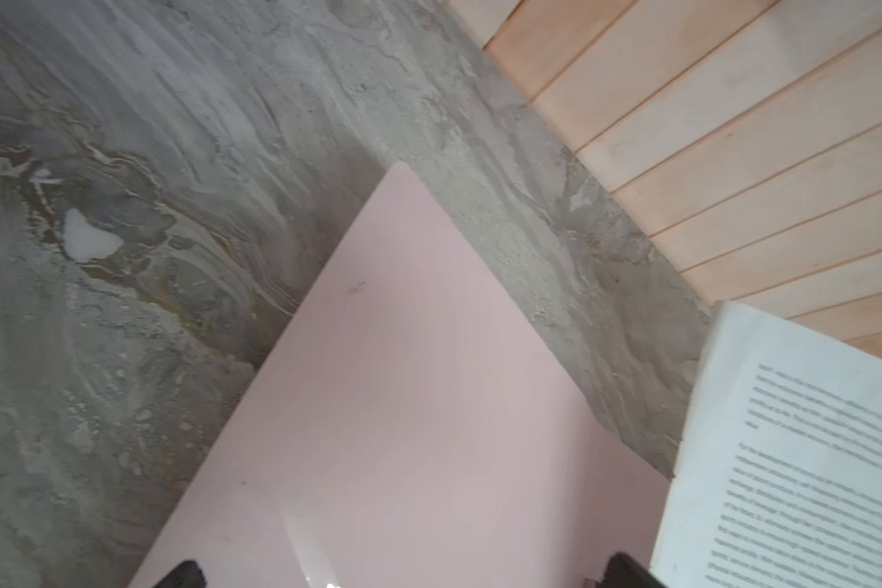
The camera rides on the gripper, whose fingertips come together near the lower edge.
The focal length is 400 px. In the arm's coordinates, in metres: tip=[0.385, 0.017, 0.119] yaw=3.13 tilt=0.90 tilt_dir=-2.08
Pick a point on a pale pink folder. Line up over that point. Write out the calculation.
Pale pink folder: at (409, 501)
Going straight down, the gripper lands at: (275, 534)
Error right in the picture: about 0.070 m
Error up in the picture: about 0.011 m
Picture right, in the arm's axes = (cos(yaw), sin(yaw)) = (cos(3.13), sin(3.13)) = (-1.000, 0.012)
Picture up, in the arm's axes = (-sin(yaw), cos(yaw)) = (-0.012, -1.000)
Move = error right * picture right + error up * picture up = 0.070 * (-1.000, 0.012) + 0.011 * (-0.012, -1.000) = (-0.070, -0.010) m
New position = tip + move = (0.385, 0.017) + (-0.070, -0.010) = (0.315, 0.007) m
Length of the move = sqrt((-0.070)^2 + (-0.010)^2) = 0.071 m
Lined up before moving (within 0.02 m)? 0.071 >= 0.02, so no
